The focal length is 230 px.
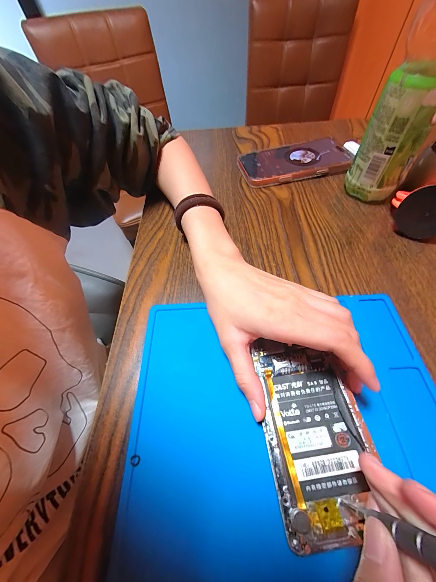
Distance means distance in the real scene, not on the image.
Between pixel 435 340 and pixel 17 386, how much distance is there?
408 mm

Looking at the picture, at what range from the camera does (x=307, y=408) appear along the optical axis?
16.6cm

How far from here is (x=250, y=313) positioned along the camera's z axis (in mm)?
169

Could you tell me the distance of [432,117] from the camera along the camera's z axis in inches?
8.47

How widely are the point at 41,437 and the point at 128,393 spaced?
0.549 feet

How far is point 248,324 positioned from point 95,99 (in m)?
0.262

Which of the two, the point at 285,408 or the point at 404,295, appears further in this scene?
the point at 404,295

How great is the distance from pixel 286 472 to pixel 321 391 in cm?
5.9

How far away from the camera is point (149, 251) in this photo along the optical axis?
0.887ft

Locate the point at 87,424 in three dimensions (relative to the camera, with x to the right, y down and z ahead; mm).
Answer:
(-179, 182, 315)

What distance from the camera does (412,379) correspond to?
17.6 cm

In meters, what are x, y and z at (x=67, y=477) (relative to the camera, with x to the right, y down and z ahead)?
(-0.197, 0.242, 0.301)

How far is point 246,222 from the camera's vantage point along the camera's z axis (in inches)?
11.34

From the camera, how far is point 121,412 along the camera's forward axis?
0.177m

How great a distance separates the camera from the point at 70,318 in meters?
0.266

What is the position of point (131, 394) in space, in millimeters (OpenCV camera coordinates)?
(-69, 83, 184)

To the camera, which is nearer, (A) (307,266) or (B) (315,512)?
(B) (315,512)

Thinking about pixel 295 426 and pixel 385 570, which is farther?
pixel 295 426

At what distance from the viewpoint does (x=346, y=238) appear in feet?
0.867

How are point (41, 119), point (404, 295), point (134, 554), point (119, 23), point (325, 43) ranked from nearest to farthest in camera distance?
1. point (134, 554)
2. point (41, 119)
3. point (404, 295)
4. point (119, 23)
5. point (325, 43)

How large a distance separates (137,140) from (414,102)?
0.914 feet

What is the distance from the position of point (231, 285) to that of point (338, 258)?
139 mm

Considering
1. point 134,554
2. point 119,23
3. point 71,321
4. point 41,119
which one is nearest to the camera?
point 134,554
